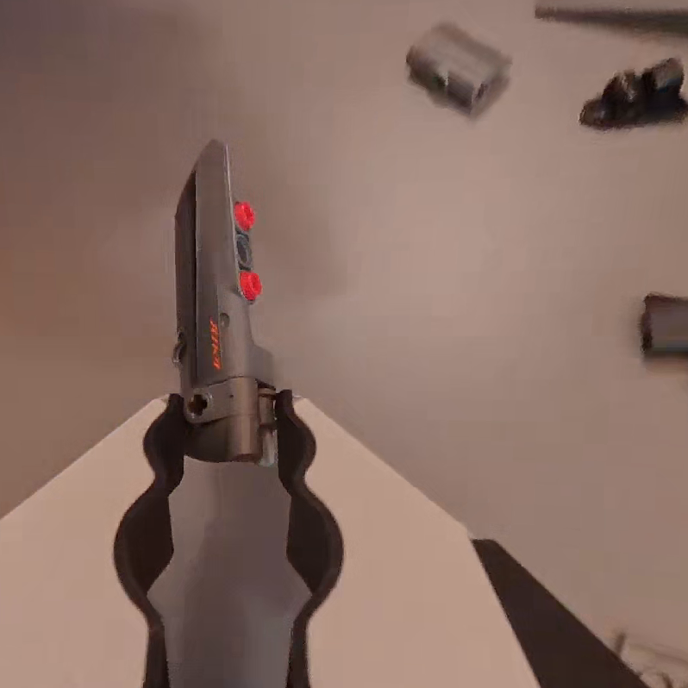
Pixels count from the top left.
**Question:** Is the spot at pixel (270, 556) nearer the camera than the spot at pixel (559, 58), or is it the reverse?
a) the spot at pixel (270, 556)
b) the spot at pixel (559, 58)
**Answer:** a) the spot at pixel (270, 556)

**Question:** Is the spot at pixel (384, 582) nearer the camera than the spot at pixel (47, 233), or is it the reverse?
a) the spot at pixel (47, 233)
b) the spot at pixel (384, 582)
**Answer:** b) the spot at pixel (384, 582)

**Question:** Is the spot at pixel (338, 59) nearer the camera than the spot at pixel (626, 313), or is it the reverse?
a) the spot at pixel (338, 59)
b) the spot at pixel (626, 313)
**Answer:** b) the spot at pixel (626, 313)

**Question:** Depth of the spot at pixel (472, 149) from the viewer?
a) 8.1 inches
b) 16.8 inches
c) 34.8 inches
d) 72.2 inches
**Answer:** a) 8.1 inches

